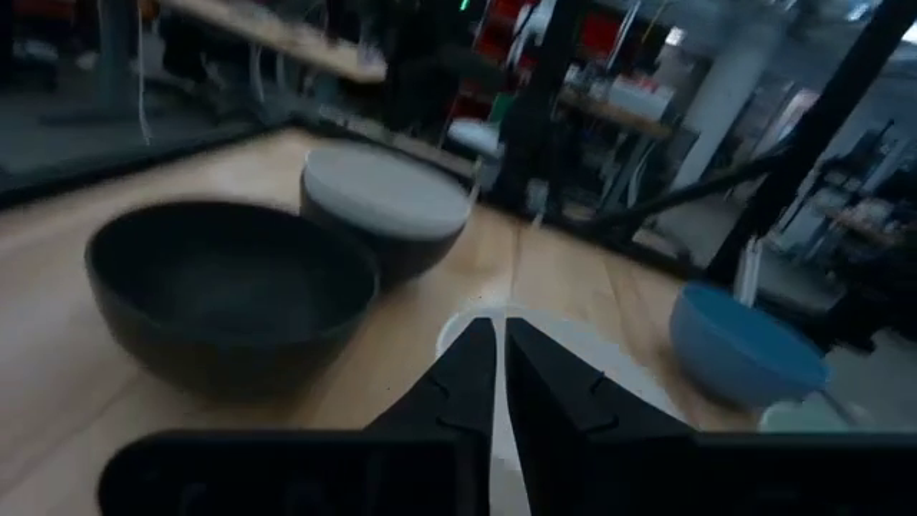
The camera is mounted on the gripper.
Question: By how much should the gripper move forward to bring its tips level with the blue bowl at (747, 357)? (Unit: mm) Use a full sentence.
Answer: Ignoring sideways offset, the blue bowl at (747, 357) is ahead of the fingertips along the gripper's pointing direction by 260mm.

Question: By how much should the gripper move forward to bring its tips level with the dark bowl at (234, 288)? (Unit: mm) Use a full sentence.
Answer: Ignoring sideways offset, the dark bowl at (234, 288) is ahead of the fingertips along the gripper's pointing direction by 187mm.

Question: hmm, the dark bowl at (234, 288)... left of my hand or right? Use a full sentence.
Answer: The lateral correction needed for the dark bowl at (234, 288) is to the left.

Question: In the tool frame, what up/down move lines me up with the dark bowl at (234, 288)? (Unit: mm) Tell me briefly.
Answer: The gripper should go 66mm down.

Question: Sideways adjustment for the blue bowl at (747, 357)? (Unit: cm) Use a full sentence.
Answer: To line the gripper up with the blue bowl at (747, 357), it needs to move 24.3cm right.

